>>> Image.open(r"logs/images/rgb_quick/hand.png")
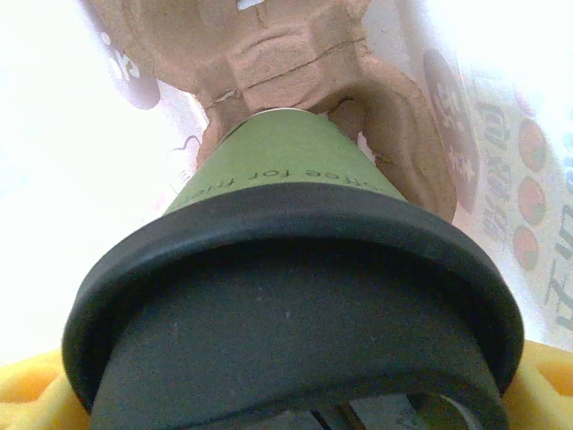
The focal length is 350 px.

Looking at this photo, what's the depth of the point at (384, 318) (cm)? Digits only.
5.4
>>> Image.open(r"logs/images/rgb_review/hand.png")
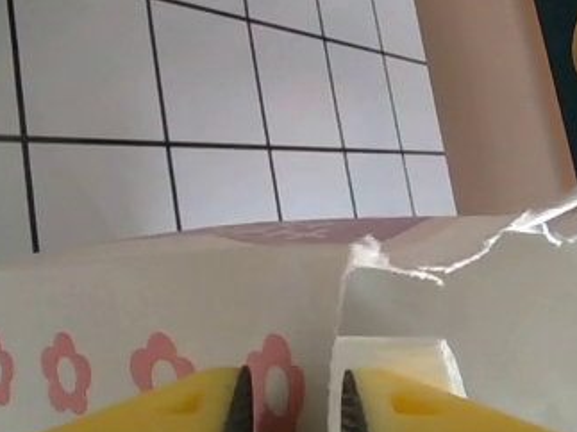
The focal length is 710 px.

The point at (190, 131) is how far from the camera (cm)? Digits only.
46.1
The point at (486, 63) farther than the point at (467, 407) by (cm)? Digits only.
70.0
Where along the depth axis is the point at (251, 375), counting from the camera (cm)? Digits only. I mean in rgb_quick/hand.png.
4.7
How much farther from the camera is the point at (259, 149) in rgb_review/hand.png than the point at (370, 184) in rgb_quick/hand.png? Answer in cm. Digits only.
43.5
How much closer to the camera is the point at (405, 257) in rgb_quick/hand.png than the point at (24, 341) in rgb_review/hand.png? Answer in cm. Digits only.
8.0
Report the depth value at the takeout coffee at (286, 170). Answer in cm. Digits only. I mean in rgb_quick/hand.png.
7.5
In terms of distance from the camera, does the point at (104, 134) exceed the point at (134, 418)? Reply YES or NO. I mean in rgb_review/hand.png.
YES
